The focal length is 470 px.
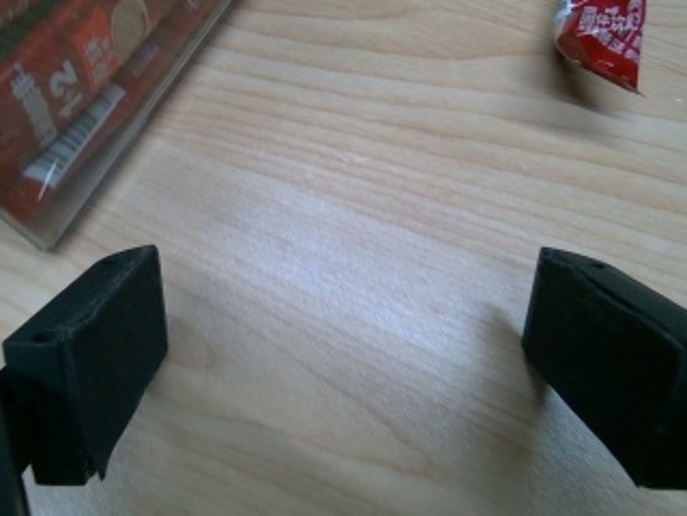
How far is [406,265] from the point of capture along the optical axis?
11.2 centimetres

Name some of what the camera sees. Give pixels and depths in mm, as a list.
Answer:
- box (13, 97): 82 mm

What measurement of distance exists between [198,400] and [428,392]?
4.8 cm

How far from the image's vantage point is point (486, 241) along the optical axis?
0.117 metres

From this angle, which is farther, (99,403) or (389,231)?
(389,231)

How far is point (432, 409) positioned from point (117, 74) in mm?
103

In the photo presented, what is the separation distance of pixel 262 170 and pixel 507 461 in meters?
0.087

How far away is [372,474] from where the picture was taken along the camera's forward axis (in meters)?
0.091

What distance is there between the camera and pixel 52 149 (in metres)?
0.096

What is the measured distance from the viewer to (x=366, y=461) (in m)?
0.092

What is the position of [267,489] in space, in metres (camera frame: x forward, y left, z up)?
(0.088, 0.015, -0.044)

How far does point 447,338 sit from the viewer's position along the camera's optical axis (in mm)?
105

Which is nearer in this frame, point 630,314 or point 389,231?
point 630,314

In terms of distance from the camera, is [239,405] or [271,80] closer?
[239,405]

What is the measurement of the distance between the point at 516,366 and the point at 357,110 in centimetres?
7.9

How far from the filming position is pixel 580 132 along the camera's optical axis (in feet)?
0.446

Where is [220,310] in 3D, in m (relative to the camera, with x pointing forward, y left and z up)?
(0.104, 0.028, -0.012)

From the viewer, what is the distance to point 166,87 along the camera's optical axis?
0.418 ft
